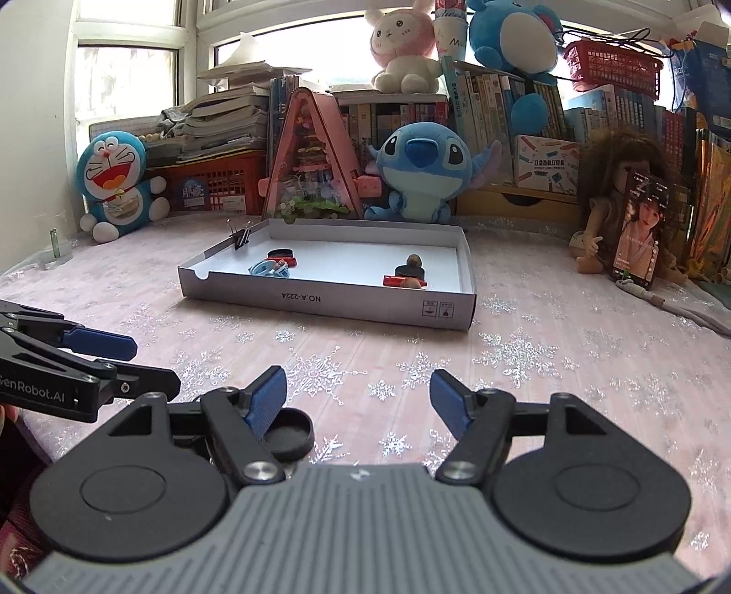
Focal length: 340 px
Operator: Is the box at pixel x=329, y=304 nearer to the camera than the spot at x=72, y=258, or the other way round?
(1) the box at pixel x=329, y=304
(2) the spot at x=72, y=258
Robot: (1) the box at pixel x=329, y=304
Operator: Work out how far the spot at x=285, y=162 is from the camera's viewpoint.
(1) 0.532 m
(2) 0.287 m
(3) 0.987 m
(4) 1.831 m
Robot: (1) 0.532 m
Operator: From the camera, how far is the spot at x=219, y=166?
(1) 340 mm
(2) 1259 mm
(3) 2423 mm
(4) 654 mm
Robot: (4) 654 mm
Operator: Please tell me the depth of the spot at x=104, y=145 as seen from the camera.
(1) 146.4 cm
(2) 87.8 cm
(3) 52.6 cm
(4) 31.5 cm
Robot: (3) 52.6 cm
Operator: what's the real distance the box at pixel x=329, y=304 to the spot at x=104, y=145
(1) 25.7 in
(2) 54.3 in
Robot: (1) 25.7 in
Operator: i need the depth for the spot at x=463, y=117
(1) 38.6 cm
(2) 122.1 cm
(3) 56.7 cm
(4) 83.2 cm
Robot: (3) 56.7 cm
